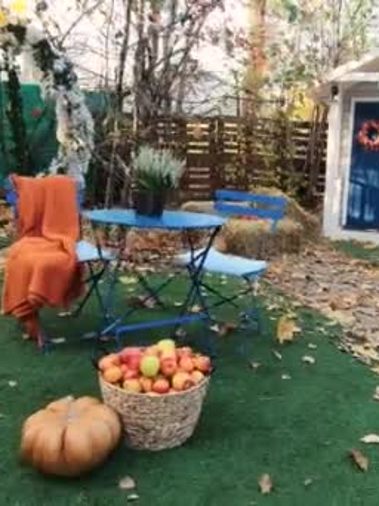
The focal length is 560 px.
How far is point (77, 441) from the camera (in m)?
2.045
